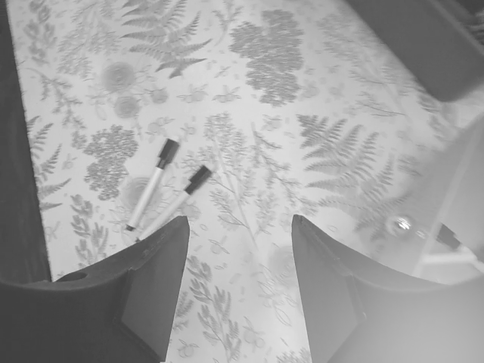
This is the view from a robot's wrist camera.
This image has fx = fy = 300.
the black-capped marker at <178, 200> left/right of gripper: Left.
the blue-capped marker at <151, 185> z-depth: 31.0 centimeters.
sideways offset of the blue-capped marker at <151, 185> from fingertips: Left: 9.4 centimeters.
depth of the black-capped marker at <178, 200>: 30.6 centimeters.
